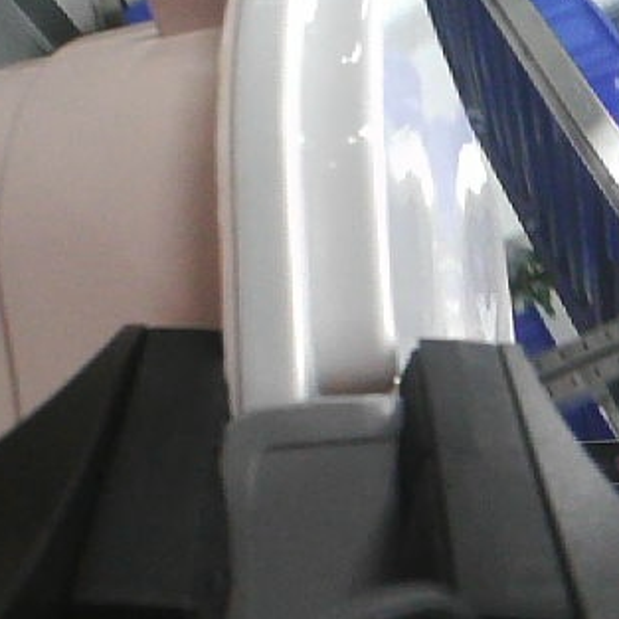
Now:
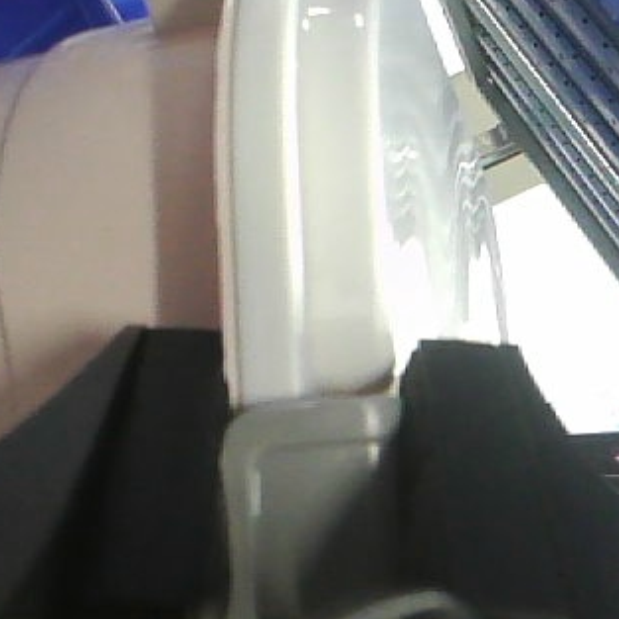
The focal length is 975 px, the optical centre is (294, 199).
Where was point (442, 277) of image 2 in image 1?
[443, 284]
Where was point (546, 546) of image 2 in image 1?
on the gripper
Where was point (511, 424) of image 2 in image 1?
on the gripper
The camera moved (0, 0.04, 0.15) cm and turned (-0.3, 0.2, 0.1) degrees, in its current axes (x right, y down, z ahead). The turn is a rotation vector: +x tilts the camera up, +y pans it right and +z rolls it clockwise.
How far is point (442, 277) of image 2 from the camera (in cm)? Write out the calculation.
Match in image 1: (443, 284)
Lens distortion: small
With the camera's turn undone = (443, 284) rotated by (0.3, -0.2, -0.1) degrees = (440, 279)
Shift in x = 440 - 442 = -2 px, too small to triangulate
Estimated depth ≈ 15.4 cm
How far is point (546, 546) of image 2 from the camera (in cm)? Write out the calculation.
Match in image 1: it moves with the camera, so can't triangulate
Estimated depth ≈ 7.9 cm
